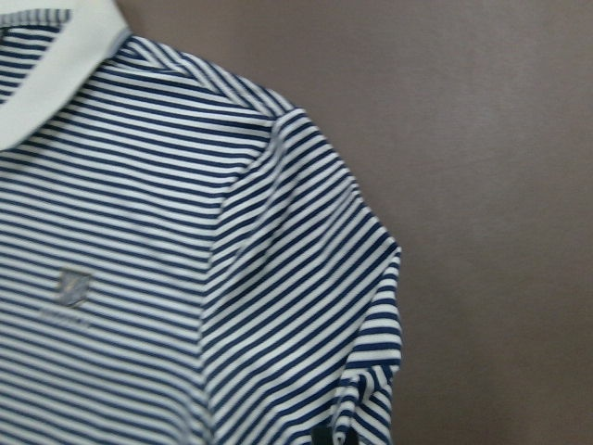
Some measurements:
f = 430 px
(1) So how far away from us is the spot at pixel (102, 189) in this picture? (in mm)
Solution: 246 mm
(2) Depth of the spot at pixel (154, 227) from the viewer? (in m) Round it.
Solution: 0.24 m
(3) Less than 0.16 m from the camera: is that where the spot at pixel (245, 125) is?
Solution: no
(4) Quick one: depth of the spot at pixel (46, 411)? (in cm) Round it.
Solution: 22 cm
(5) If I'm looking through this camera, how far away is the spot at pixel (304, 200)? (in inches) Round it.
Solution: 9 in
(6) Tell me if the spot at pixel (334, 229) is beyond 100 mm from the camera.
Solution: yes
